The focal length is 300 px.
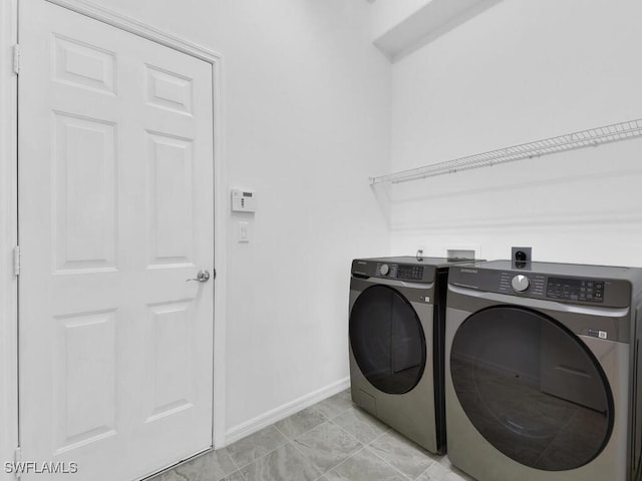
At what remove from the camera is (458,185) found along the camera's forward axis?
6.93ft

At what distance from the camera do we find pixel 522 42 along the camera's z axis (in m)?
1.79

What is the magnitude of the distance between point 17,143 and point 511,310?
198 cm

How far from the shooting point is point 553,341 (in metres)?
1.08

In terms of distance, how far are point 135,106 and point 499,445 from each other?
6.95ft

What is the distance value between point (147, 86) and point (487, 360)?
1929 millimetres

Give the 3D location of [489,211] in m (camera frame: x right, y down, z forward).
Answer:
(1.09, -0.19, 1.95)

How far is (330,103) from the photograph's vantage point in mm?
2094

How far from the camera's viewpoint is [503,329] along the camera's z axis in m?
1.22

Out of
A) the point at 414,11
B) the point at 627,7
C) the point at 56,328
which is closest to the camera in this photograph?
the point at 56,328

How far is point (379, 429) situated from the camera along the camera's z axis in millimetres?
1746

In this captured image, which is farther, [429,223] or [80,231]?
[429,223]

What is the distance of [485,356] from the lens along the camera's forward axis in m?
1.27

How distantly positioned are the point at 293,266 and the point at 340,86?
133cm

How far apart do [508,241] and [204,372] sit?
191 centimetres

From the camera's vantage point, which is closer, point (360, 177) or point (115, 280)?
point (115, 280)

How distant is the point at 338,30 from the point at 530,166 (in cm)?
158

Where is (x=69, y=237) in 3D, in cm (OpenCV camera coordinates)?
(-101, -1, 121)

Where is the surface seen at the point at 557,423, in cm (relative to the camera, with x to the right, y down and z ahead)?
(85, 66, 108)

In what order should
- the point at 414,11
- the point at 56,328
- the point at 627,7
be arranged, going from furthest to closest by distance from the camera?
1. the point at 414,11
2. the point at 627,7
3. the point at 56,328

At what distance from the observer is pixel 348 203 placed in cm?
221

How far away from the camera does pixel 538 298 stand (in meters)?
1.11
